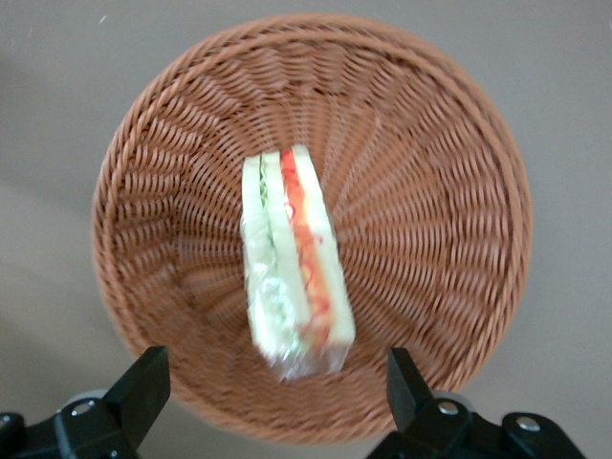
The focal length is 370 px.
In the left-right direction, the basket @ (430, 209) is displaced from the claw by 0.11m right.
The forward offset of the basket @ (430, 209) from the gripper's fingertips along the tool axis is 0.13m.
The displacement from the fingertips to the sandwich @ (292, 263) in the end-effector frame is 0.00m right, 0.02m up and 0.07m forward.
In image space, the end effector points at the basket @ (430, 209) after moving up.
